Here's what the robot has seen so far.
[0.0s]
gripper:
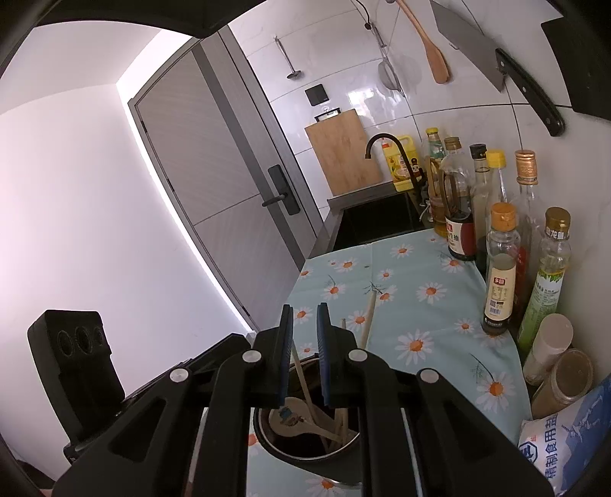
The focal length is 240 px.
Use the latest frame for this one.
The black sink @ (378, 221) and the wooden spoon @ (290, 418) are 96.4cm apart.
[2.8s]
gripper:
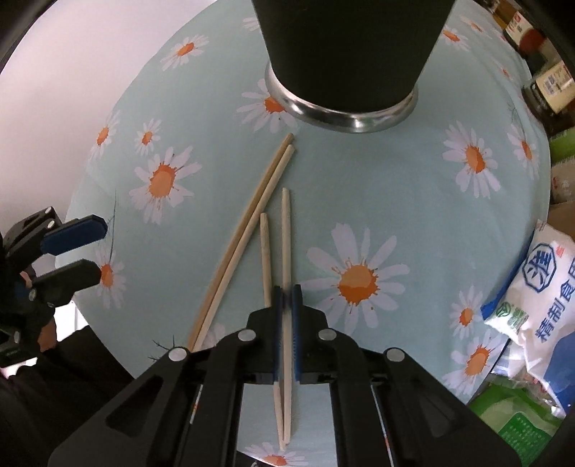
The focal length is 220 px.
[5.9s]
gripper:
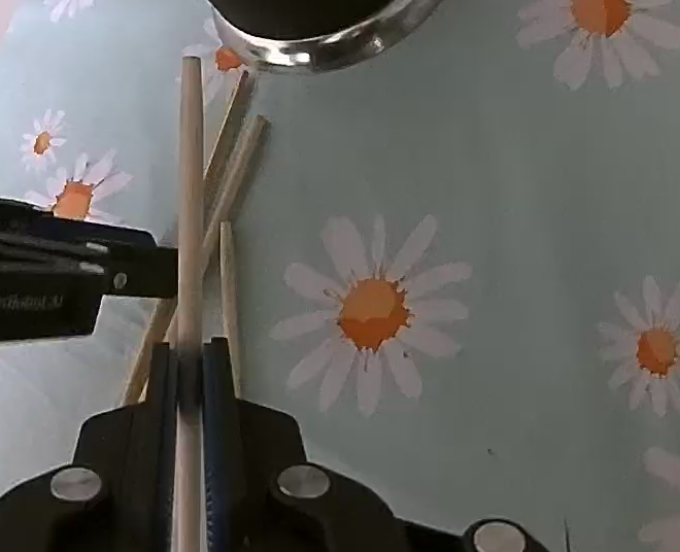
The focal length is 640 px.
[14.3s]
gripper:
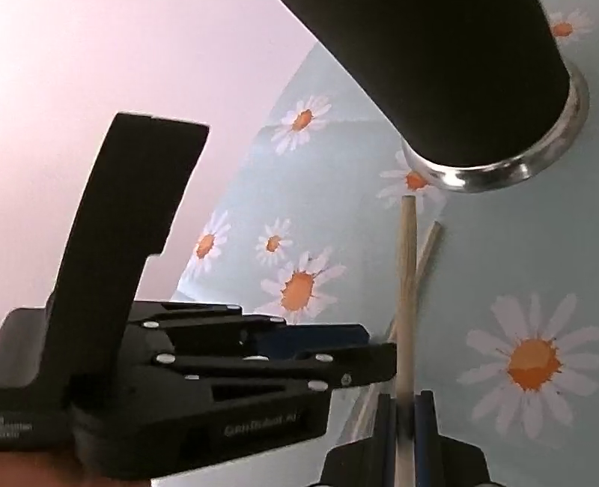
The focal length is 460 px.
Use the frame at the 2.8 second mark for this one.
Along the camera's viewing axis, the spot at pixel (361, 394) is 4.9cm out.
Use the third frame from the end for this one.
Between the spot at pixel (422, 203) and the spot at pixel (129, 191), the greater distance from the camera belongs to the spot at pixel (129, 191).
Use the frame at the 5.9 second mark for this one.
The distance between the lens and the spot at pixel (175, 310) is 23.5cm.
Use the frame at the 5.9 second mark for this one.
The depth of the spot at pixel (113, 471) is 8.5cm.
